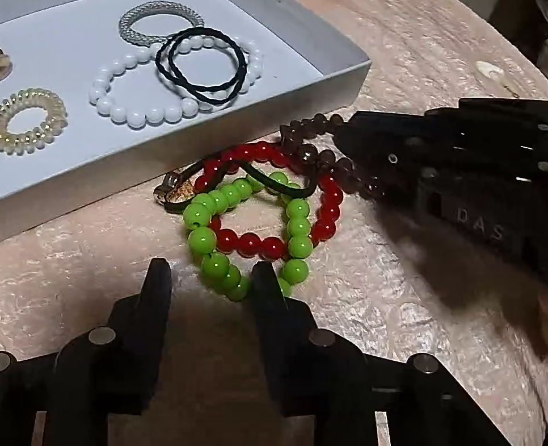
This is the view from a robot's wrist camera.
Between the spot at pixel (20, 53) and the spot at pixel (105, 266), the one that comes first in depth is the spot at pixel (105, 266).
In camera coordinates, the spot at pixel (414, 365) has a depth of 74 mm.
Between the spot at pixel (316, 365) and the spot at pixel (481, 325), the object deeper in the scene is the spot at pixel (481, 325).
Comparing how far the spot at pixel (391, 34) and the spot at pixel (98, 336) are from the camera, the nearer is the spot at pixel (98, 336).
The distance of the spot at pixel (481, 325) from the spot at pixel (316, 365) is about 123 mm.
